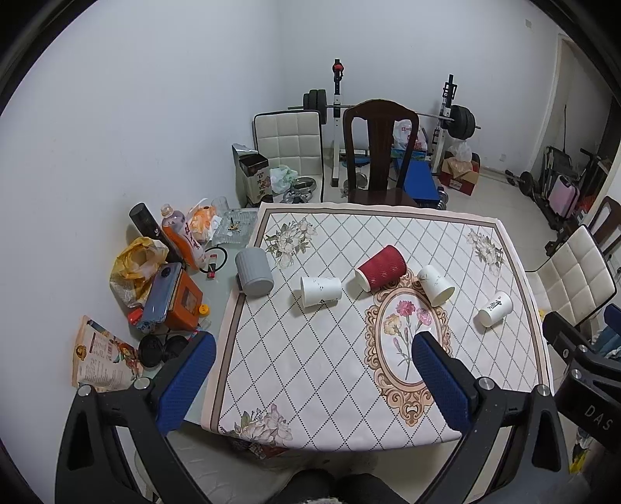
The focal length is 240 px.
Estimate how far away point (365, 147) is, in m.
2.300
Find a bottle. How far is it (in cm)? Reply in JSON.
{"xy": [175, 228], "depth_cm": 52.5}
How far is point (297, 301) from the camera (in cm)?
58.0
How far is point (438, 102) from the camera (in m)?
1.690
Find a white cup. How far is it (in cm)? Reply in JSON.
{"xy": [438, 289], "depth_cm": 49.9}
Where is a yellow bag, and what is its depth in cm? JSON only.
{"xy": [136, 264], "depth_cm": 47.2}
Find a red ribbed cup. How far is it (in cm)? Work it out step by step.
Location: (387, 266)
Opposite edges: (371, 257), (390, 282)
Apparent size = √((390 - 371)² + (282 - 257)²) = 31 px
Physical size ≈ 7.4 cm
Depth = focal length · physical size / apparent size = 240 · 7.4 / 31 = 57.3 cm
